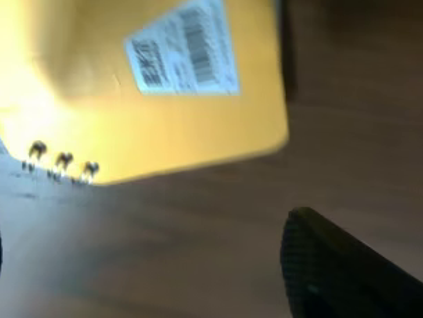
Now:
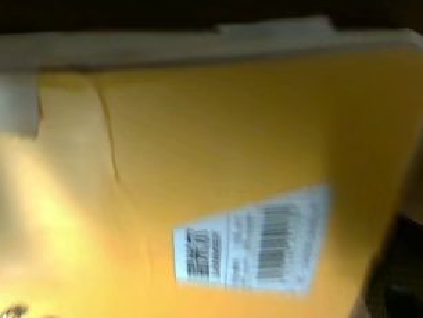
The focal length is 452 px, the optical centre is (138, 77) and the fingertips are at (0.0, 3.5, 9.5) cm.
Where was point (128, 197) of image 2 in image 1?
[87, 18]
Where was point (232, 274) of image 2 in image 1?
[177, 80]
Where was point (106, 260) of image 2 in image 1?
[84, 80]
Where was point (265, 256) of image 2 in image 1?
[195, 58]
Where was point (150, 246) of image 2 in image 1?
[112, 61]
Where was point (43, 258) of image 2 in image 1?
[39, 88]
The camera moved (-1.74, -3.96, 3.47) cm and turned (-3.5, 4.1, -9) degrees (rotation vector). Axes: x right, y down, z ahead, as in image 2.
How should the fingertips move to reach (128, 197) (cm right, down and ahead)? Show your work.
Same point in image 1: (87, 18)
Lens distortion: small
Without the rotation = (87, 18) rotated by (3.5, -4.1, 9) degrees = (66, -21)
Disparity in y = -21 - 197 = -218 px
Pixels from centre = -21 - 77 = -98 px
Depth = (focal length * move down - pixels from centre * move ahead) / disparity = (452 * (-3.96) - (-98) * 3.47) / (-218) = (-1789.92 - (-340.06)) / (-218) = -1449.86 / (-218) = 6.7 cm
Right of the camera = (x - centre x) * depth / focal length = (128 - 138) * 6.7 / 452 = -0.1 cm
Down from the camera = (y - centre y) * depth / focal length = (197 - 77) * 6.7 / 452 = 1.8 cm
Offset = (right, down, depth) - fingertips = (-0.1, 1.8, 6.7) - (0.0, 3.5, 9.5) = (-0.1, -1.7, -2.8) cm
Between the fingers? no
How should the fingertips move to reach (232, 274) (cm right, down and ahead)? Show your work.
Same point in image 1: (177, 80)
Lens distortion: small
Without the rotation = (177, 80) rotated by (3.5, -4.1, 9) degrees = (146, 56)
Disparity in y = 56 - 274 = -218 px
Pixels from centre = 56 - 77 = -21 px
Depth = (focal length * move down - pixels from centre * move ahead) / disparity = (452 * (-3.96) - (-21) * 3.47) / (-218) = (-1789.92 - (-72.87)) / (-218) = -1717.05 / (-218) = 7.9 cm
Right of the camera = (x - centre x) * depth / focal length = (232 - 138) * 7.9 / 452 = 1.6 cm
Down from the camera = (y - centre y) * depth / focal length = (274 - 77) * 7.9 / 452 = 3.4 cm
Offset = (right, down, depth) - fingertips = (1.6, 3.4, 7.9) - (0.0, 3.5, 9.5) = (1.6, -0.1, -1.6) cm
Between the fingers? yes
